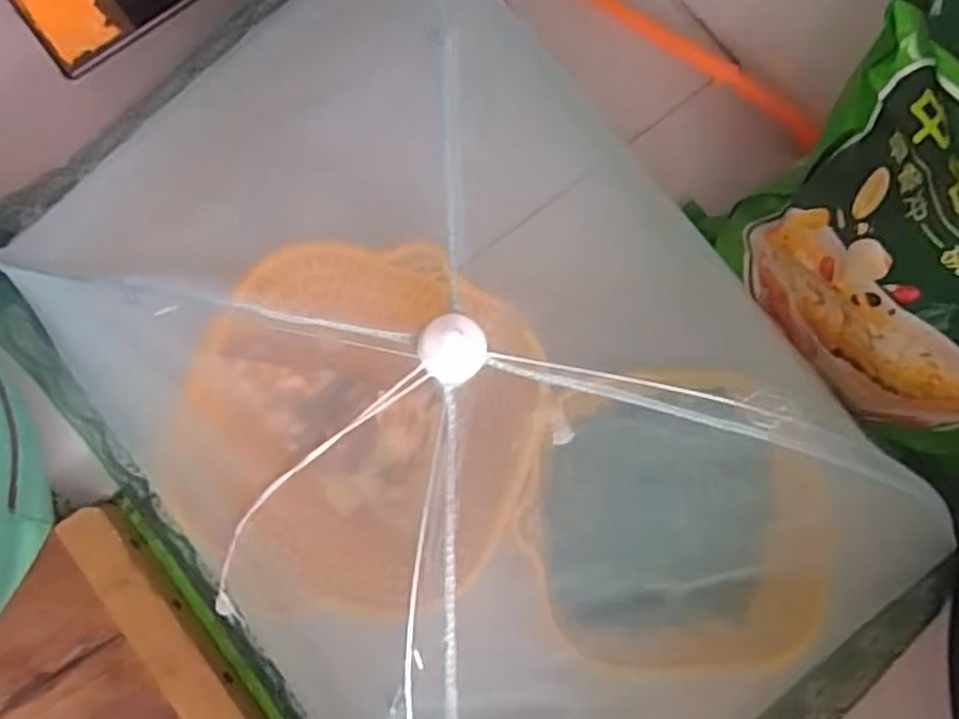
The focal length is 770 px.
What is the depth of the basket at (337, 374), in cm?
47.0
